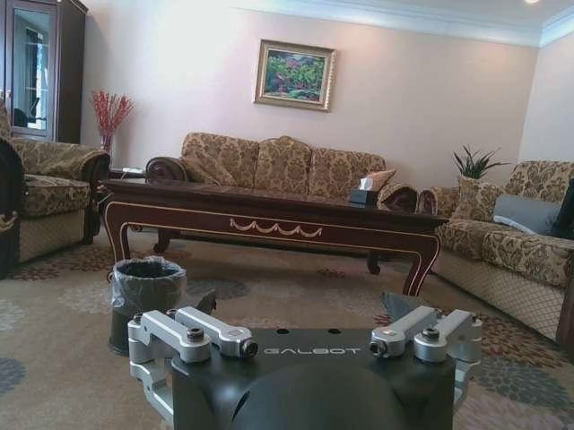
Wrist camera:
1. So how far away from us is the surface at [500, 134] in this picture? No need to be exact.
Approximately 3.8 m
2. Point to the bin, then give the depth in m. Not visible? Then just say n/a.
[144, 295], 1.1 m
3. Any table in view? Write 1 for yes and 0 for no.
1
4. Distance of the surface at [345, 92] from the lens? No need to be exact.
Approximately 3.7 m
